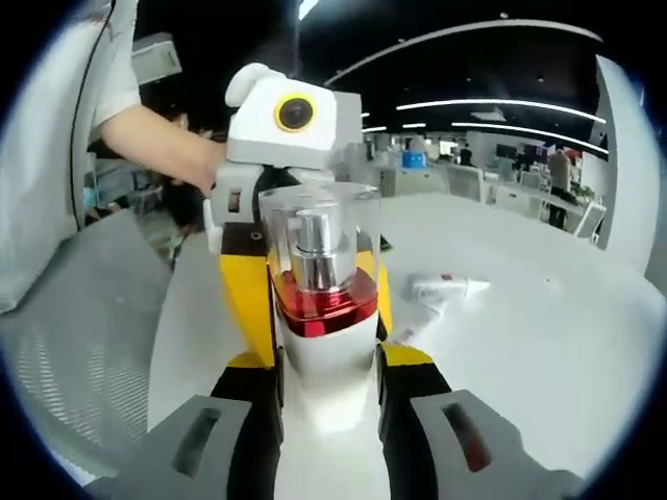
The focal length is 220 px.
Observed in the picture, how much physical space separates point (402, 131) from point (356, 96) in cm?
165.7

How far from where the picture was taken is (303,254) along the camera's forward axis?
7.1 centimetres

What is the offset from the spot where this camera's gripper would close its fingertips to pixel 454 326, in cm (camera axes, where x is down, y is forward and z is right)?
(3.3, 9.1, 13.5)

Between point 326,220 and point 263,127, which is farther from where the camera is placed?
point 263,127

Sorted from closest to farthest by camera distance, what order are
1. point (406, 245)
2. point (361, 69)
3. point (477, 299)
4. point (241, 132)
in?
1. point (241, 132)
2. point (477, 299)
3. point (406, 245)
4. point (361, 69)

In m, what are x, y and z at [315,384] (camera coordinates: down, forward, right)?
(0.060, 0.085, -0.007)

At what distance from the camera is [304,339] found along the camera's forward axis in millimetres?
77

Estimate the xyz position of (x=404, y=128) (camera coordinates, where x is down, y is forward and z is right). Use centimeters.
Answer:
(-334.4, 512.8, 204.5)

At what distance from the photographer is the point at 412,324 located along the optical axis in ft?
0.660

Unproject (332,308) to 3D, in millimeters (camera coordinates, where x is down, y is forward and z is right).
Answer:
(20, 75, 1)

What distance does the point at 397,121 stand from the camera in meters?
5.082

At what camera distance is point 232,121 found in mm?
115

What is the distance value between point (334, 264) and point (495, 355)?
0.225 metres

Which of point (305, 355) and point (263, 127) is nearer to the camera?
point (305, 355)

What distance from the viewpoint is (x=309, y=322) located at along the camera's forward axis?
0.245 ft

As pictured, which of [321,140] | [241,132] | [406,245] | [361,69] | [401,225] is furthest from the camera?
[361,69]

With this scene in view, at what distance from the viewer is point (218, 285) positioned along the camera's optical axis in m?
0.329

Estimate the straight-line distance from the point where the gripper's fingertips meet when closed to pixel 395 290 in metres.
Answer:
0.191

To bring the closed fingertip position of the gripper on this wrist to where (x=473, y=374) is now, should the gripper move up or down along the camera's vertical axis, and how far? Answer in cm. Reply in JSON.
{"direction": "down", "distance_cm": 6.3}

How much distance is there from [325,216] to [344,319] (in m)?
0.037

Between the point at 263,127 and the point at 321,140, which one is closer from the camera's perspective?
the point at 263,127

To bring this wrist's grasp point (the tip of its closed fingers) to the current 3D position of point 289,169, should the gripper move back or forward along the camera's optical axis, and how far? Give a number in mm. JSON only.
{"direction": "forward", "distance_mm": 27}

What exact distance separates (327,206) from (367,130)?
632.7 cm

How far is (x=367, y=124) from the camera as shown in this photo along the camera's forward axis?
5304mm

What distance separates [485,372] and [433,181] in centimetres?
270.6

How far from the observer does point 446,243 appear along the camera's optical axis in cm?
44.4

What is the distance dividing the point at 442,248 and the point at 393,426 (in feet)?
1.397
